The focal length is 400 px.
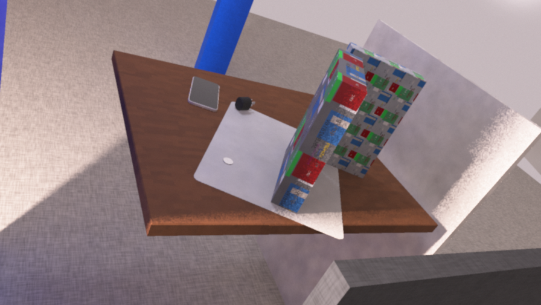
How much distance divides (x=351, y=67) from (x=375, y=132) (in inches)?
10.18

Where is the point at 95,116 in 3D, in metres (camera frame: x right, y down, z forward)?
(-0.927, -0.191, 2.115)

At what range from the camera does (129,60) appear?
1.039 meters

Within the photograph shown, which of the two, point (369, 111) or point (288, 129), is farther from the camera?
point (288, 129)

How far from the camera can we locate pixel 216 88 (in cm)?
109.8

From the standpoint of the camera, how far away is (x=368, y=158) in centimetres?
100.2

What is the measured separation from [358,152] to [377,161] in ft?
0.620

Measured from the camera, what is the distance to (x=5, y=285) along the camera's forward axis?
1226 mm

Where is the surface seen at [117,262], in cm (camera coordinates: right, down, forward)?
(-55.7, 39.9, 145.1)

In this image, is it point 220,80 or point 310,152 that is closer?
point 310,152

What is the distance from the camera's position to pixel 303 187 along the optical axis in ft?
2.488

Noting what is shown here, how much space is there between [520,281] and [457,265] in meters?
0.111

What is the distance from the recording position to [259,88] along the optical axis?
1254 millimetres

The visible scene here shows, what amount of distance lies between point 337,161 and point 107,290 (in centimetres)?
91.0

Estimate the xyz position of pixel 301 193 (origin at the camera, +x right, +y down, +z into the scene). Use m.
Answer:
(0.060, 0.078, 0.765)

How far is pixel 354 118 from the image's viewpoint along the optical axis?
950 mm

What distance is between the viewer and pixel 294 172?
0.747 meters

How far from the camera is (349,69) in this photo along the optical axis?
2.423 ft

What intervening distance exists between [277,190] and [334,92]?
225mm

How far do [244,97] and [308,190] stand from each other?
1.285 ft

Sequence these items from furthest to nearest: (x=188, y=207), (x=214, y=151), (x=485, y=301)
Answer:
(x=214, y=151), (x=188, y=207), (x=485, y=301)

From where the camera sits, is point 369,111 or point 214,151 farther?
point 369,111

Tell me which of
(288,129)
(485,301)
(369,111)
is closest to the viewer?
(485,301)
